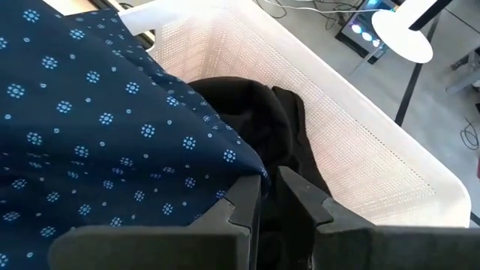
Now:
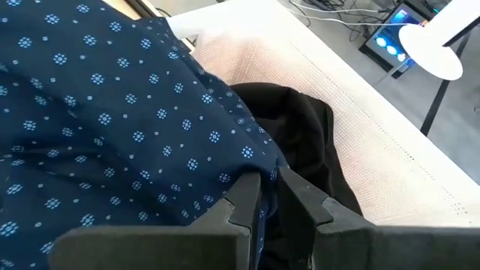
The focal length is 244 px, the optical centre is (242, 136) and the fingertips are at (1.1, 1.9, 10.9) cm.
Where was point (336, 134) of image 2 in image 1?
[308, 124]
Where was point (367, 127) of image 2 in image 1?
[339, 116]
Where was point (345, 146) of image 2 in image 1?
[318, 136]
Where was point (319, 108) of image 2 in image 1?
[287, 100]
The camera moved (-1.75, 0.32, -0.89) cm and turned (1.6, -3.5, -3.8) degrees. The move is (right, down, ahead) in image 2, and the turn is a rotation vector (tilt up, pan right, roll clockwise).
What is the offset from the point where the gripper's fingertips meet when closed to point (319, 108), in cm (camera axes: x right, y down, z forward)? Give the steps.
In image 1: (287, 100)
Lens distortion: small, but the shift is too small to rely on once the turn is undone
Estimated depth: about 30.3 cm
Right of the camera = (x - centre x) * depth / focal length = (319 - 242) * 30.3 / 244 = 9.6 cm
Down from the camera = (y - centre y) * depth / focal length = (108 - 136) * 30.3 / 244 = -3.5 cm
Offset = (right, down, depth) - fingertips = (9.6, -3.5, 30.3) - (1.1, 1.9, 10.9) = (8.5, -5.4, 19.4) cm
Between the fingers? no
